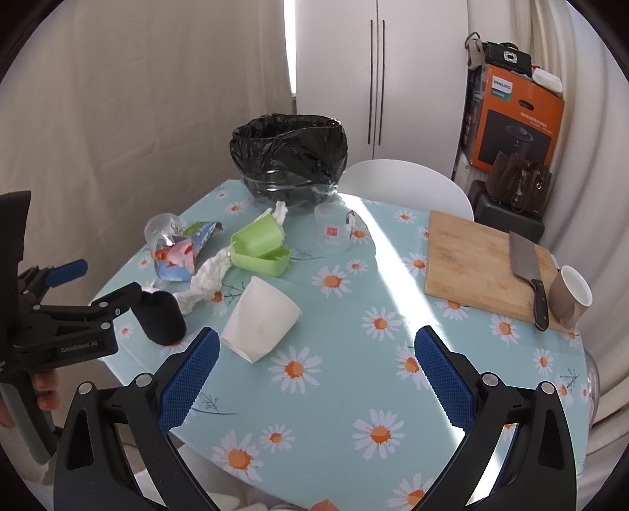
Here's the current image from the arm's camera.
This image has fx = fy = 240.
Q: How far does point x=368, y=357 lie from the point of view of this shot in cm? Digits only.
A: 28.5
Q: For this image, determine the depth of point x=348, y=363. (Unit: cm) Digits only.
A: 28.1
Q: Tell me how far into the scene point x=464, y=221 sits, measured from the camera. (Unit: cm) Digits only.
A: 47.3
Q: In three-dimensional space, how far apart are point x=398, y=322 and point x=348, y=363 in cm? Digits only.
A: 9.5
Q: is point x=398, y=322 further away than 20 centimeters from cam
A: yes
